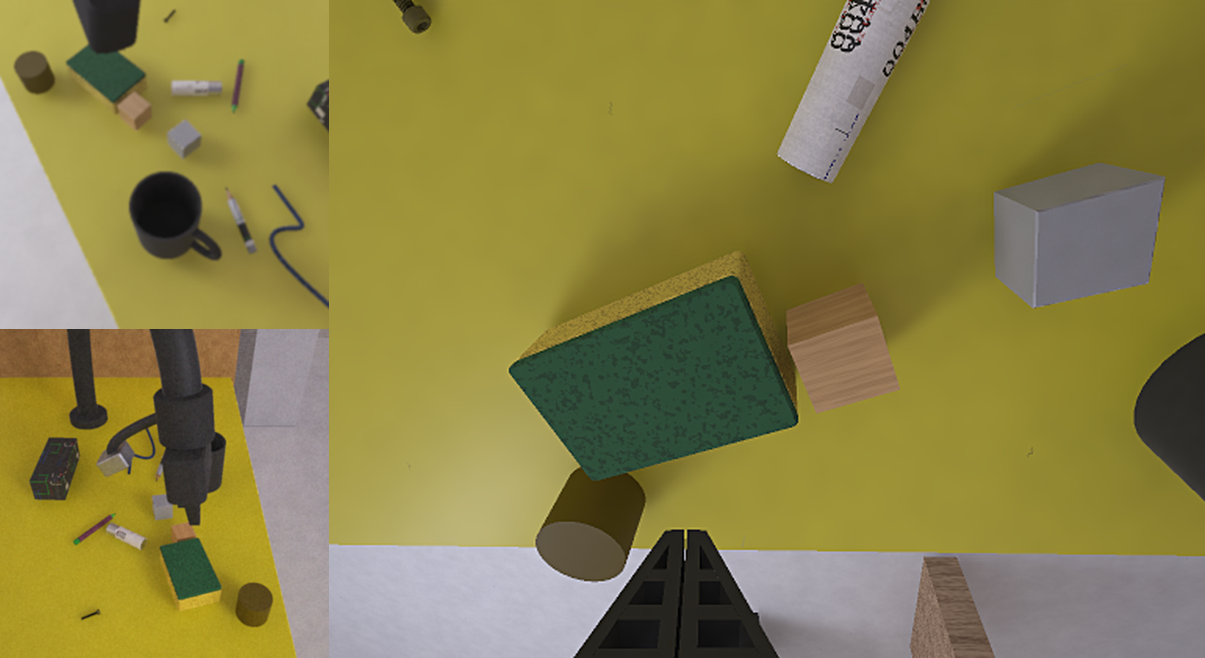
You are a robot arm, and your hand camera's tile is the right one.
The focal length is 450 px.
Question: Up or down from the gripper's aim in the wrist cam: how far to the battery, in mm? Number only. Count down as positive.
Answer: -116

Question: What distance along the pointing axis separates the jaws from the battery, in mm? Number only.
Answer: 60

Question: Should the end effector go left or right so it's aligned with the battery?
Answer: right

